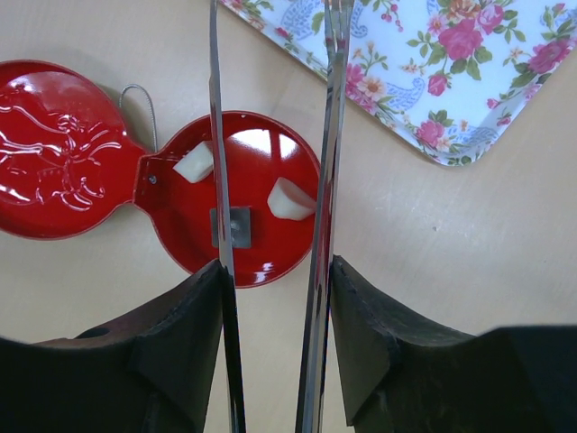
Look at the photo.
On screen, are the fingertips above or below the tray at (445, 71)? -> Below.
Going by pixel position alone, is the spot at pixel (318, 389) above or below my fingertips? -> Below.
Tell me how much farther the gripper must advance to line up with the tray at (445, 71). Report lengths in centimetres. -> ~13.7 centimetres.
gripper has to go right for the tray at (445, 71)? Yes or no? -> Yes.
